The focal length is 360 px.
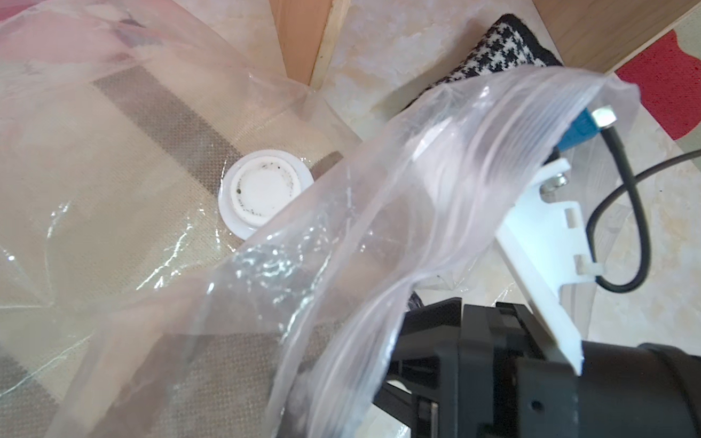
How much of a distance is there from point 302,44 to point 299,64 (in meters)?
0.020

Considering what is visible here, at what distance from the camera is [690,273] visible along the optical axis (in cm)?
45.6

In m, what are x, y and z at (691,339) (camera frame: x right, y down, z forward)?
(0.355, 0.118, 0.427)

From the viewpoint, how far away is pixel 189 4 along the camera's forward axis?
0.366 meters

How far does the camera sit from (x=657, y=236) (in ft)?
1.505

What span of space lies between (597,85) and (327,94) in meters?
0.301

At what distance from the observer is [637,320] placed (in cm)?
41.3

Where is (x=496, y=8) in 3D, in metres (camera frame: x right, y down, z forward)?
(0.195, -0.269, 0.507)

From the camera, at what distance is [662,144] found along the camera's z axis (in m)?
0.509

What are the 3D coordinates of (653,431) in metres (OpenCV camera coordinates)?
(0.084, 0.055, 0.113)

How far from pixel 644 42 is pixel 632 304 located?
266 mm

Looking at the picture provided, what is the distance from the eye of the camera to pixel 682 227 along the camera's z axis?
1.559ft

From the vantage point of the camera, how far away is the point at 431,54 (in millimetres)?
446

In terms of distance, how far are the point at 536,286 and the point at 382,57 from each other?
355 millimetres

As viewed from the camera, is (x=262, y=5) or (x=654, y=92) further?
(x=654, y=92)

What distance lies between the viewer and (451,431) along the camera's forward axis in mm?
110

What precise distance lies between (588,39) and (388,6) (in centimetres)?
24.8

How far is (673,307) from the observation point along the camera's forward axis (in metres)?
0.433

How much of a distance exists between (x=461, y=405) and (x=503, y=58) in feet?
1.294
